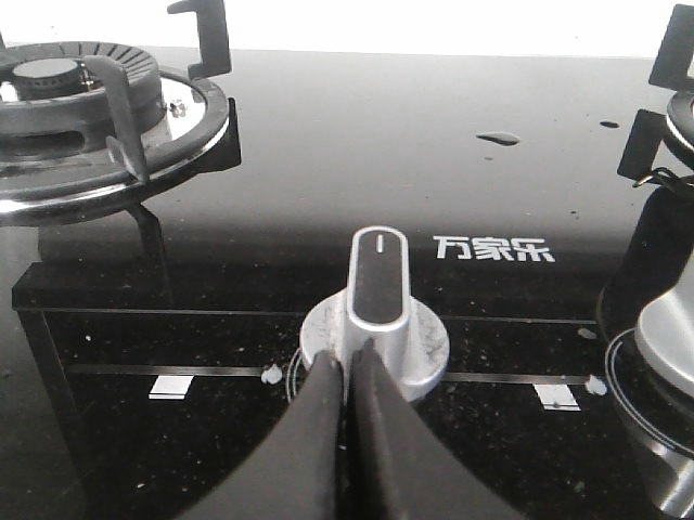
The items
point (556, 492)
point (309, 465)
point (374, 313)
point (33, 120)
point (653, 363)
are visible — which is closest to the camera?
point (309, 465)

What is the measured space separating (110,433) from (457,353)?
0.342ft

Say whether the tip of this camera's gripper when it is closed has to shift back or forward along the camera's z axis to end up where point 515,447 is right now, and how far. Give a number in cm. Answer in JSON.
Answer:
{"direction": "forward", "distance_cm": 2.5}

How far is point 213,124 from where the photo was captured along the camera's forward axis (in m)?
0.306

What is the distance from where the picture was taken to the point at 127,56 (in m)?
0.313

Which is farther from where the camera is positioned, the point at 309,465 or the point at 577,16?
the point at 577,16

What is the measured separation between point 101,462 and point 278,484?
0.094m

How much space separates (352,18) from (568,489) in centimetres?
50.1

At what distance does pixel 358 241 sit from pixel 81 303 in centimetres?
12.1

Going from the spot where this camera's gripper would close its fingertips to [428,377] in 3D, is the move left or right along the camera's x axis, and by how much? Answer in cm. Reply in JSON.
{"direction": "right", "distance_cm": 2.1}

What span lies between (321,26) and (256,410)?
47.5 centimetres

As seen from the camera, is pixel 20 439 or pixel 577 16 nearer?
pixel 20 439

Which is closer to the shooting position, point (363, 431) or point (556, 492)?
point (363, 431)

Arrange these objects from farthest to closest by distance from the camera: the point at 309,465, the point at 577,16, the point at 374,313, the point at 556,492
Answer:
1. the point at 577,16
2. the point at 556,492
3. the point at 374,313
4. the point at 309,465

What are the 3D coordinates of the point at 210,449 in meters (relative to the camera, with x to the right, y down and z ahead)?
(-0.036, 0.055, 0.141)

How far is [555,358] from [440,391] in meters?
0.043

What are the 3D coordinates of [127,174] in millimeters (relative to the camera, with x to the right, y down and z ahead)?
(-102, -30, 250)

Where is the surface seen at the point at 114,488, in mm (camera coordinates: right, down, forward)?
(-57, 61, 132)

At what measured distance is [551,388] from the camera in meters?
0.160

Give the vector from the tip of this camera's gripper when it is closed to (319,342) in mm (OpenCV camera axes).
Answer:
(-7, -7, 15)

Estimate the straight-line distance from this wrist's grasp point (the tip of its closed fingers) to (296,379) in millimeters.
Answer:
47

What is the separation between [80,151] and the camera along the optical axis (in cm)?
26.2

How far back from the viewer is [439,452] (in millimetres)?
76

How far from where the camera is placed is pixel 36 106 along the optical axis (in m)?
0.248

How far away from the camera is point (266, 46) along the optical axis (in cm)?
54.8

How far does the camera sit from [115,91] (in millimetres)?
218

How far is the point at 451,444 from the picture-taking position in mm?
142
